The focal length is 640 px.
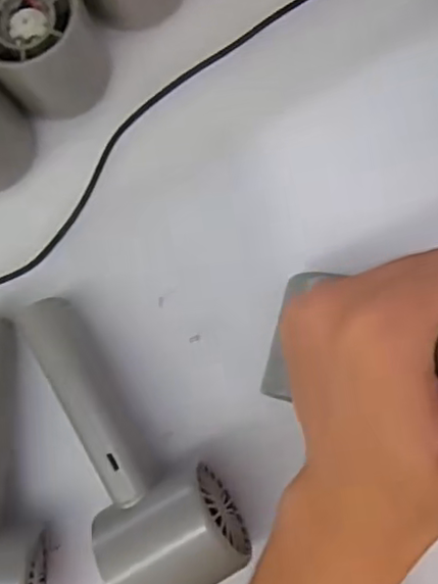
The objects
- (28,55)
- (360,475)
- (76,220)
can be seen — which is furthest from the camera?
(76,220)

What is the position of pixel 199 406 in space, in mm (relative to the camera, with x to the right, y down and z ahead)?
(-10, 60, 328)

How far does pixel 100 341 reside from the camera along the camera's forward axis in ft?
1.085

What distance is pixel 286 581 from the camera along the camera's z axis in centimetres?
23.7

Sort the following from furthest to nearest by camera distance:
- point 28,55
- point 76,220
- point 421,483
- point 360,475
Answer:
point 76,220 > point 28,55 > point 360,475 > point 421,483

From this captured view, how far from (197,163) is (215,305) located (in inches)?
2.91

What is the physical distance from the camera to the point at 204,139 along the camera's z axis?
0.332 meters

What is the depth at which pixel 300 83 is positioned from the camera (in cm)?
32.2

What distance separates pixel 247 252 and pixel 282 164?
1.88 inches

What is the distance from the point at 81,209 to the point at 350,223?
0.142 meters

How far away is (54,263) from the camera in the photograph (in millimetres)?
343

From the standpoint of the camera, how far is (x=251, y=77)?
0.330 meters

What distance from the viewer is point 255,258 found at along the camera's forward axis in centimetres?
33.1

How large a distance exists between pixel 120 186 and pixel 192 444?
139mm

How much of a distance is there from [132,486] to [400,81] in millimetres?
235

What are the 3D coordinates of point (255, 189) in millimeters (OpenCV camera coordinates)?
(19, -52, 326)

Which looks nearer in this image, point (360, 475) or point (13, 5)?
point (360, 475)

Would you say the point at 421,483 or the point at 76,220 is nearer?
the point at 421,483

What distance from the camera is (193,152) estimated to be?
1.091 feet

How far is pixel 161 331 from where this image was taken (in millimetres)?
334

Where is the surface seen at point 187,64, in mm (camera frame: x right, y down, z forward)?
(-17, -121, 346)

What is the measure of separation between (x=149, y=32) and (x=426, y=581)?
12.57 inches

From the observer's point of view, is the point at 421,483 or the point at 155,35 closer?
the point at 421,483
